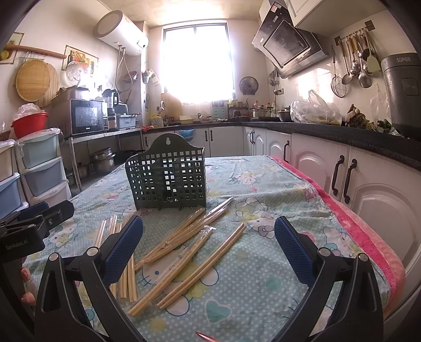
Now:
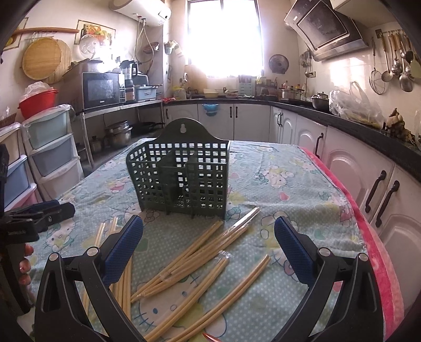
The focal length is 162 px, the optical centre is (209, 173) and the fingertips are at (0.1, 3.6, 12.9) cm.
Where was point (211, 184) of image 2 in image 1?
[193, 185]
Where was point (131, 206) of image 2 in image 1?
[127, 208]
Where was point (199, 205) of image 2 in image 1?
[185, 199]
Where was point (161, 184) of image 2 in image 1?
[154, 183]
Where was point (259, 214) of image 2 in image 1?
[233, 201]
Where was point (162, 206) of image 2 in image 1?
[154, 203]
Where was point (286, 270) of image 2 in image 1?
[261, 233]
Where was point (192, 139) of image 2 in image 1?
[175, 149]
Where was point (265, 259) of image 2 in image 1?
[241, 226]
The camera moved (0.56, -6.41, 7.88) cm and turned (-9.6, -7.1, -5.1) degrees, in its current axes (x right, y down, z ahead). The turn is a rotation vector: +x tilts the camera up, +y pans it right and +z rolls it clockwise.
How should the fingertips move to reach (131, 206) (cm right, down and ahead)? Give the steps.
In image 1: (127, 208)
Lens distortion: noticeable, but triangulation still works here
With the camera's turn undone = (127, 208) rotated by (9.6, 7.1, 5.1) degrees = (151, 173)
Shift in y = 173 - 206 = -33 px
Pixels from centre = 173 - 173 = 0 px
Depth = (focal length × move down - pixels from centre × move ahead) / shift = (162 × (-6.41) - 0 × 7.88) / (-33) = (-1038.42 - 0) / (-33) = -1038.42 / (-33) = 31.5 cm
Right of the camera ≈ -16.8 cm
Down from the camera ≈ 7.2 cm
Offset = (right, down, depth) - fingertips = (-16.8, 7.2, 31.5) - (0.1, 3.6, 12.9) = (-16.9, 3.6, 18.6) cm
Between the fingers? no
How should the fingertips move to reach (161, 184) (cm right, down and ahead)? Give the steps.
In image 1: (154, 183)
Lens distortion: small
With the camera's turn undone = (154, 183) rotated by (9.6, 7.1, 5.1) degrees = (176, 152)
Shift in y = 152 - 184 = -32 px
Pixels from centre = 152 - 173 = -21 px
Depth = (focal length × move down - pixels from centre × move ahead) / shift = (162 × (-6.41) - (-21) × 7.88) / (-32) = (-1038.42 - (-165.48)) / (-32) = -872.94 / (-32) = 27.3 cm
Right of the camera = (x - centre x) × depth / focal length = (161 - 209) × 27.3 / 162 = -8.1 cm
Down from the camera = (y - centre y) × depth / focal length = (184 - 173) × 27.3 / 162 = 1.9 cm
Offset = (right, down, depth) - fingertips = (-8.1, 1.9, 27.3) - (0.1, 3.6, 12.9) = (-8.2, -1.7, 14.4) cm
Between the fingers? no
